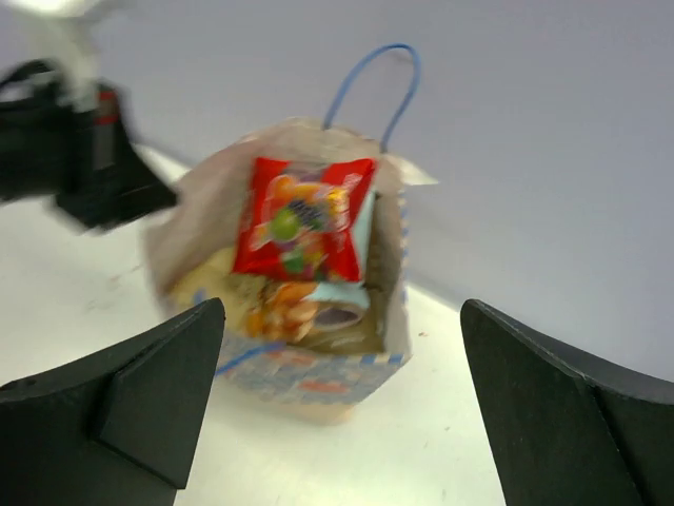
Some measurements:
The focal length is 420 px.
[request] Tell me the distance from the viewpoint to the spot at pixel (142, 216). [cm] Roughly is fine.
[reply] Approximately 34 centimeters.
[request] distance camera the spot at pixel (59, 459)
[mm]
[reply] About 65 millimeters from the camera.
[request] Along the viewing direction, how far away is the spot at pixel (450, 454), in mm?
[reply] About 560 millimeters.
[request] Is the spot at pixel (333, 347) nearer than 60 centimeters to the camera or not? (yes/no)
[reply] yes
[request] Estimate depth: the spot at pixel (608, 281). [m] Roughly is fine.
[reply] About 0.55 meters from the camera.
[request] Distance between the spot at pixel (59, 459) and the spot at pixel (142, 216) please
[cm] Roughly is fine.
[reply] ~30 centimeters
